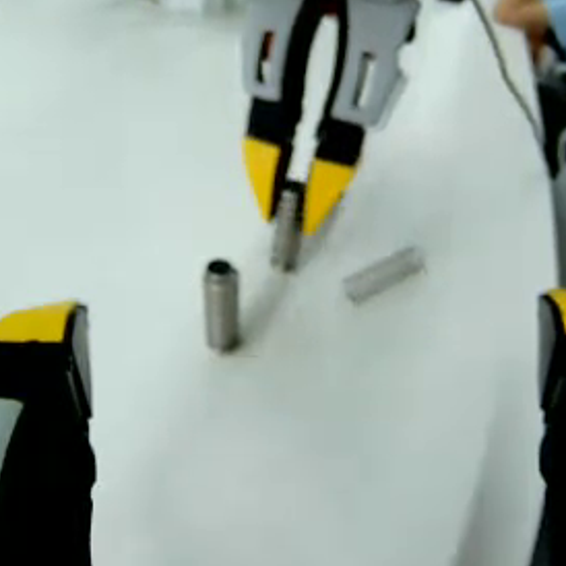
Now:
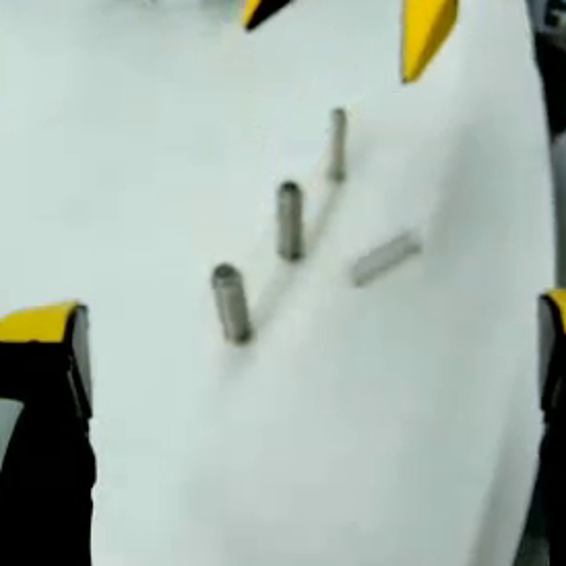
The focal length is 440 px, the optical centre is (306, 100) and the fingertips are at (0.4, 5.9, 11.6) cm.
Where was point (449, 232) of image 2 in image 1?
[449, 254]
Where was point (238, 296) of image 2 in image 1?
[231, 296]
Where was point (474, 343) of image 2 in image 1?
[474, 367]
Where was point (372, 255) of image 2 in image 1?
[370, 271]
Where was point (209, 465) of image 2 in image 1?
[198, 467]
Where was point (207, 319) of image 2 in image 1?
[198, 316]
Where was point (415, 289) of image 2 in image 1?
[413, 308]
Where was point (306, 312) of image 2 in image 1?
[301, 325]
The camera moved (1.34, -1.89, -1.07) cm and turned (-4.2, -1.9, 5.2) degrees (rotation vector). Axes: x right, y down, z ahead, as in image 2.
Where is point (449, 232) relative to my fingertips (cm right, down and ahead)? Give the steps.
In image 1: (449, 254)
Lens distortion: significant, but it mostly cancels in the depth
Corrected for the turn = (449, 254) rotated by (4.2, 1.9, -5.2) degrees = (474, 206)
Disparity in y = 206 - 232 = -26 px
Pixels from centre = 206 - 100 = 106 px
Depth = (focal length * move down - pixels from centre * move ahead) / disparity = (440 * (-1.89) - 106 * (-1.07)) / (-26) = (-831.6 - (-113.42)) / (-26) = -718.18 / (-26) = 27.6 cm
Right of the camera: about 9.7 cm
Down from the camera: about 8.9 cm
From the fingertips = (right, down, depth) - fingertips = (9.7, 8.9, 27.6) - (0.4, 5.9, 11.6) = (9.3, 3.0, 16.0) cm
Is that point where the fingertips would close? no
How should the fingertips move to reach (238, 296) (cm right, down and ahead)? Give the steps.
In image 1: (231, 296)
Lens distortion: significant, but it mostly cancels in the depth
Corrected for the turn = (231, 296) rotated by (4.2, 1.9, -5.2) degrees = (264, 263)
Disparity in y = 263 - 296 = -33 px
Pixels from centre = 263 - 100 = 163 px
Depth = (focal length * move down - pixels from centre * move ahead) / disparity = (440 * (-1.89) - 163 * (-1.07)) / (-33) = (-831.6 - (-174.41)) / (-33) = -657.19 / (-33) = 19.9 cm
Right of the camera: about -3.3 cm
Down from the camera: about 9.6 cm
From the fingertips = (right, down, depth) - fingertips = (-3.3, 9.6, 19.9) - (0.4, 5.9, 11.6) = (-3.7, 3.7, 8.3) cm
Is that point where the fingertips would close? no
